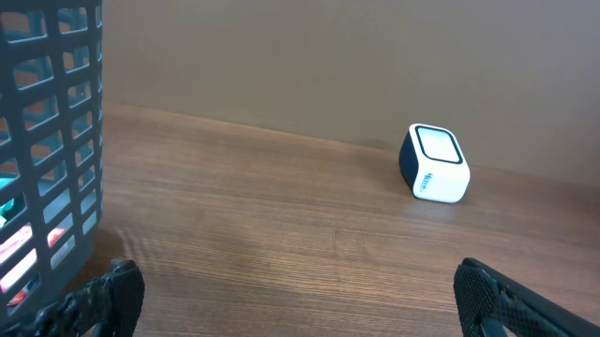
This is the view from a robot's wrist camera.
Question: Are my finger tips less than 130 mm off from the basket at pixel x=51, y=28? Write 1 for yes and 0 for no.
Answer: 0

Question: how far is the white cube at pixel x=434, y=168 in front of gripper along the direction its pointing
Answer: About 0.358 m, forward only.

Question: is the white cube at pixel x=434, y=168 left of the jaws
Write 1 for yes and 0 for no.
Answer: 0

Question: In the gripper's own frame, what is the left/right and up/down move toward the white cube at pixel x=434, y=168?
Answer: It's 0.209 m to the right and 0.136 m down.

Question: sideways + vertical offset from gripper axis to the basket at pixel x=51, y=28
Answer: To line the gripper up with the basket at pixel x=51, y=28 in its own frame, it should move 0.136 m to the left and 0.069 m up.

